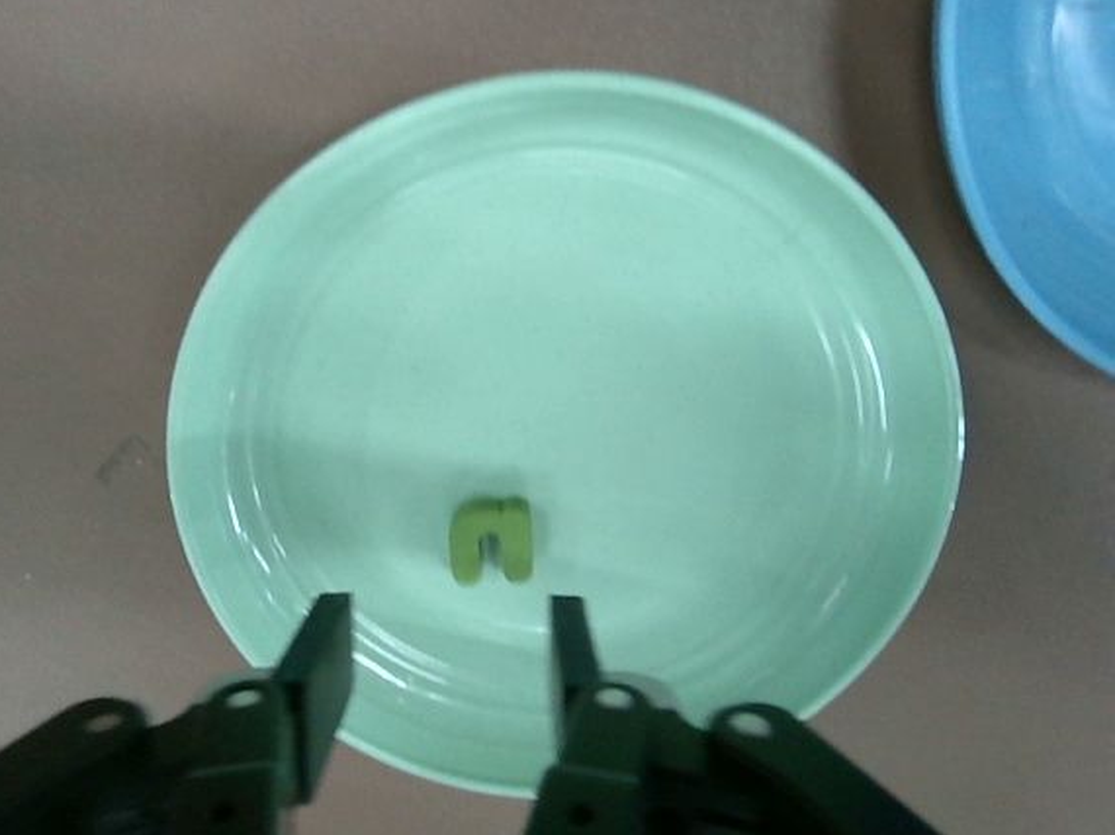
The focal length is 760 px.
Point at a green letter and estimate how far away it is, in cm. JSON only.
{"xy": [490, 517], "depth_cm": 20.9}
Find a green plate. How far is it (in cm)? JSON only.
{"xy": [646, 251], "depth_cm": 19.3}
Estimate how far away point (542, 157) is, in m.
0.183
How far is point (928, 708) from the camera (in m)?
0.244
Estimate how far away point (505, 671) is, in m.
0.235
